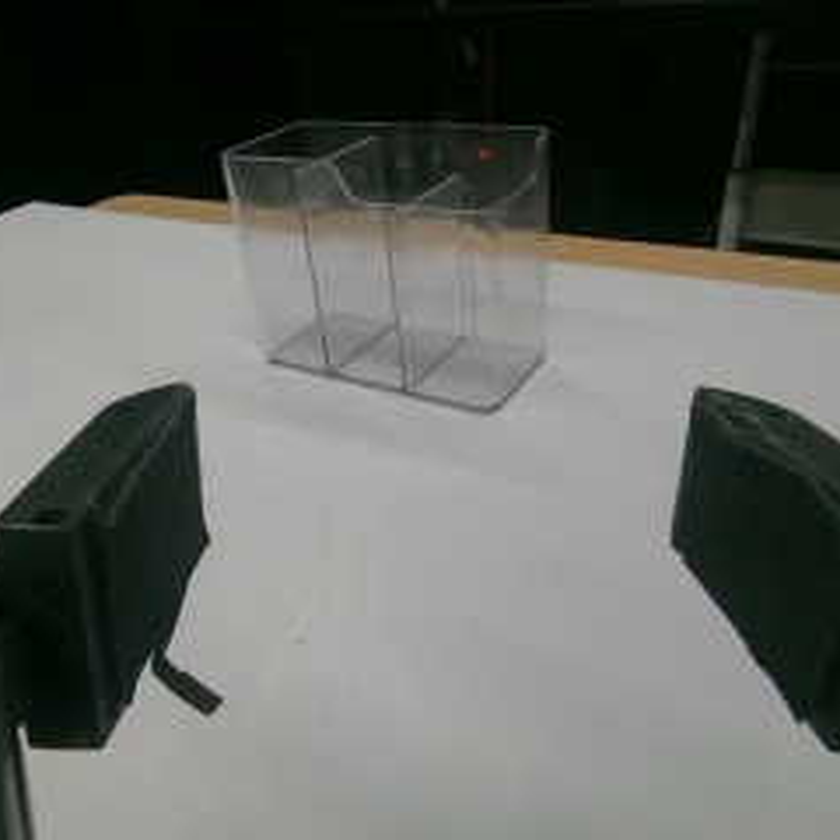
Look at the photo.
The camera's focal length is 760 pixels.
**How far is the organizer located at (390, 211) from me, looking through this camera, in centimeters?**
Roughly 29 cm from the viewpoint.

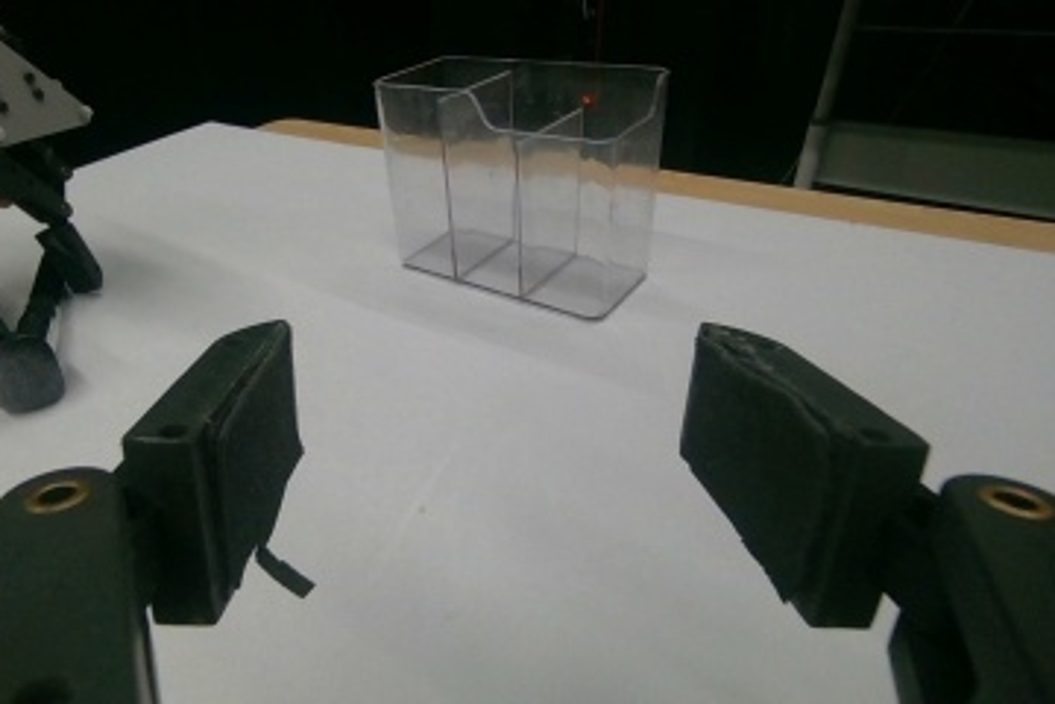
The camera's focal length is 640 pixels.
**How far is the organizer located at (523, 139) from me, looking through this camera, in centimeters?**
Roughly 27 cm from the viewpoint.

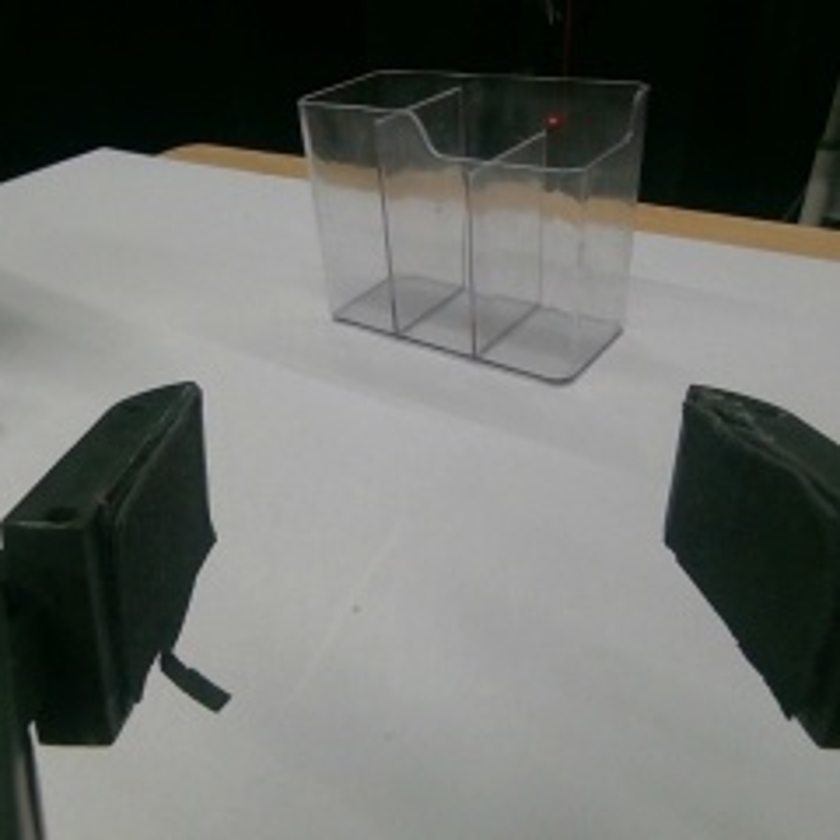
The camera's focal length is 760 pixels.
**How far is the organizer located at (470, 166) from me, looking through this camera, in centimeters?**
Roughly 27 cm from the viewpoint.

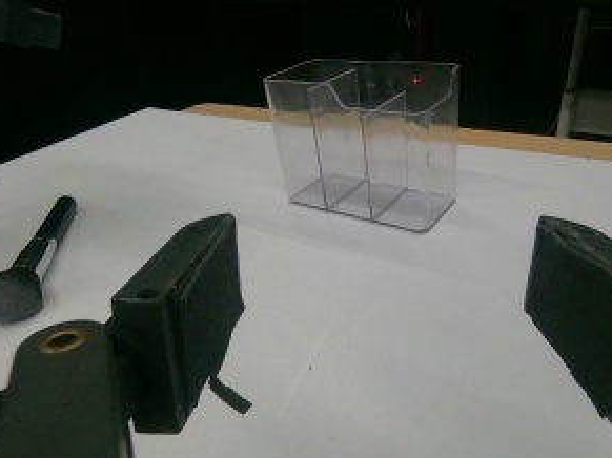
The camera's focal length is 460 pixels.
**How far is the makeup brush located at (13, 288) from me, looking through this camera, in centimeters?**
Roughly 28 cm from the viewpoint.

